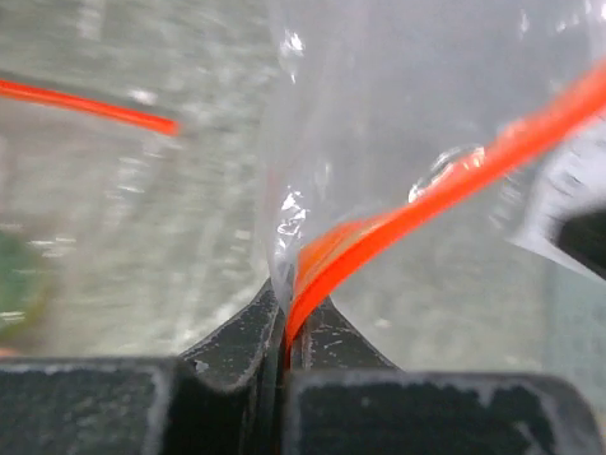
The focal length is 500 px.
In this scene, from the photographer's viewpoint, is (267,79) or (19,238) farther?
(267,79)

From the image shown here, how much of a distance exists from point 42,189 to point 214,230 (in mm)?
128

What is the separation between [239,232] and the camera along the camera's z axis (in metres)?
0.39

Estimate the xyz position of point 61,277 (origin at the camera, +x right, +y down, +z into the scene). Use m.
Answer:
(-0.172, 0.035, 0.361)

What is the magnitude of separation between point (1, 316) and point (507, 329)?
36.8cm

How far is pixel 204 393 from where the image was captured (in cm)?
4.6

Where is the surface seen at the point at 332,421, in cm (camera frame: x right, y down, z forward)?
(0.2, 1.5, 3.8)

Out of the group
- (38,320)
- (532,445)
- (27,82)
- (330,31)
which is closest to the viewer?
(532,445)

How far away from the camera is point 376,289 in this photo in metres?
0.39

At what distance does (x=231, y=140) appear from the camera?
0.40m

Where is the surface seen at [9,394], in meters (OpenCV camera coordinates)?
(-0.023, 0.013, 0.040)

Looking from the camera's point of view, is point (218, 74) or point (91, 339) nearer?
point (91, 339)

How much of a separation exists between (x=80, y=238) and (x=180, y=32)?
185 millimetres

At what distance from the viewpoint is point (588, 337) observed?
0.35 m

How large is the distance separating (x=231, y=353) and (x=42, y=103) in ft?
1.21

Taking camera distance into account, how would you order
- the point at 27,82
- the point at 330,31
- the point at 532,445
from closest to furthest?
the point at 532,445
the point at 27,82
the point at 330,31

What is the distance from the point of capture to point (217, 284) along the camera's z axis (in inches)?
14.81

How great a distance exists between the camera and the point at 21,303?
1.057ft

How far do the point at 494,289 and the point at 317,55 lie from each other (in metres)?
0.25

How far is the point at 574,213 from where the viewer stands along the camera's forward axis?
179mm

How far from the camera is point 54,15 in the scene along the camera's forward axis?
397 millimetres

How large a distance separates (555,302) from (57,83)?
43.5cm

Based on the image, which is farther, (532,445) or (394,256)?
(394,256)
